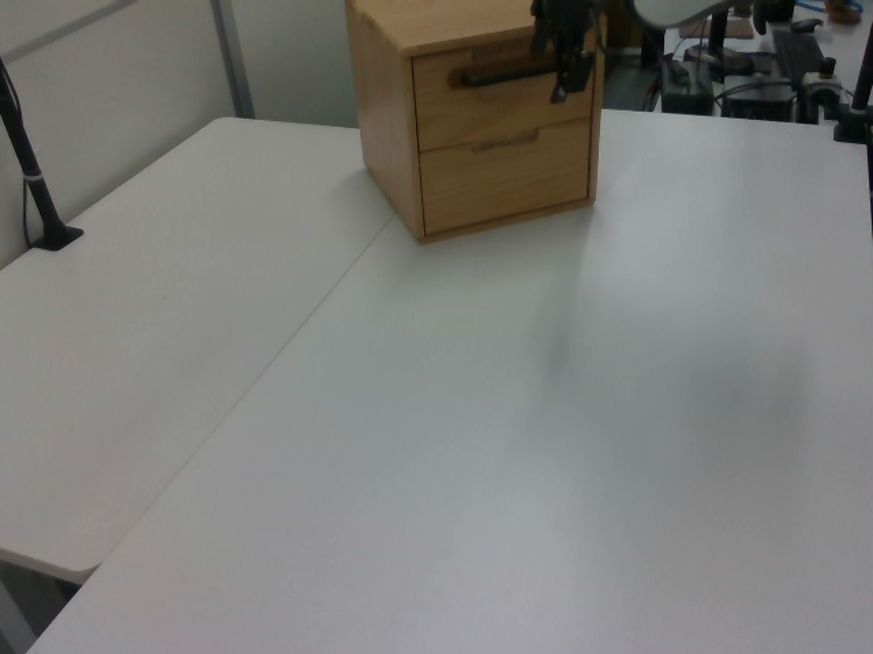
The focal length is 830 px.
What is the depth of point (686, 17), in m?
0.881
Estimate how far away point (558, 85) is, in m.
1.118
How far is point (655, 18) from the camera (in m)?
0.888
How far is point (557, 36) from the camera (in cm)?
107.9
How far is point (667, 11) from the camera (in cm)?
87.5
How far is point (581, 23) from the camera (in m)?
1.041
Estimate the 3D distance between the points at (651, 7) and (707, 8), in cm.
5.8
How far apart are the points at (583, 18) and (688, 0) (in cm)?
19.4
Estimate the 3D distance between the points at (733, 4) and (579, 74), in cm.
24.2
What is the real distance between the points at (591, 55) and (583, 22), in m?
0.042
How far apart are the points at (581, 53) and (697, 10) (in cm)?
20.5
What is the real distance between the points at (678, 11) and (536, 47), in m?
0.332
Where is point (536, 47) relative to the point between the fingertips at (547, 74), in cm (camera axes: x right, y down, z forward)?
-1.4, -4.1, 0.8
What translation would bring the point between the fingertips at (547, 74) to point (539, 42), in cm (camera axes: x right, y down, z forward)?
-1.1, -4.5, 0.2
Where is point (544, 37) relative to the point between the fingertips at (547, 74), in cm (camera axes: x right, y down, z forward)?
-0.5, -5.0, -0.5
